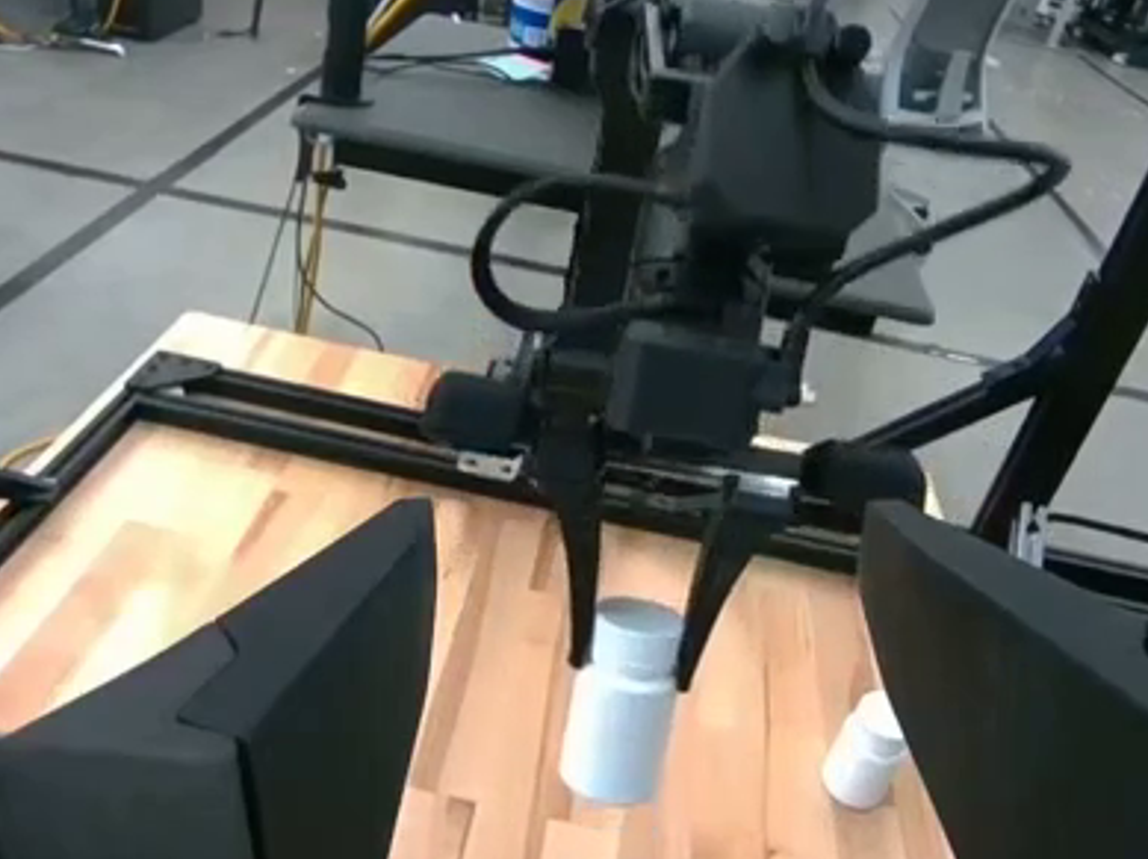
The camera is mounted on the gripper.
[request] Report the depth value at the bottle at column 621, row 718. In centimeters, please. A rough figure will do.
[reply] 35 centimeters
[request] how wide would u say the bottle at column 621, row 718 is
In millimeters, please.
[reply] 36 millimeters
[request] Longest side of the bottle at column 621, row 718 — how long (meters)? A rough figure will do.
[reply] 0.08 meters
